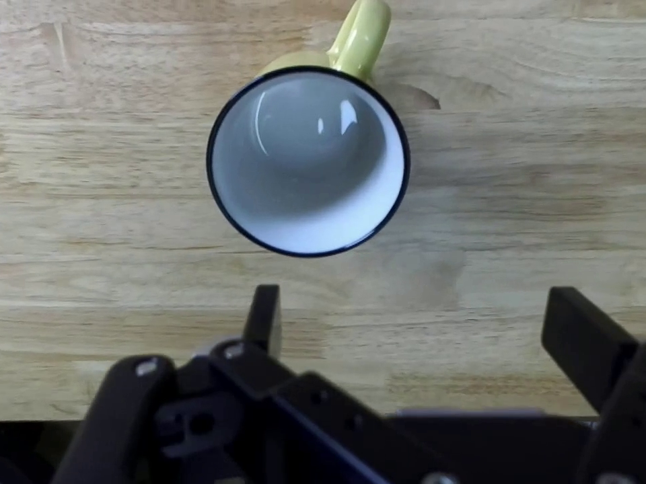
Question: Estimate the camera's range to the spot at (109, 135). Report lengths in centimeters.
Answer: 31.5 cm

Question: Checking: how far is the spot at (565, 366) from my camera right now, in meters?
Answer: 0.147 m

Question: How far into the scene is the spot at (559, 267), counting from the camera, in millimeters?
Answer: 362 mm

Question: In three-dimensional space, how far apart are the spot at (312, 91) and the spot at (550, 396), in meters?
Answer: 0.329 m

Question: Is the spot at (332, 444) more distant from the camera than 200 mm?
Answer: no

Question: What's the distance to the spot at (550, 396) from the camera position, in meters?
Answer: 0.426 m

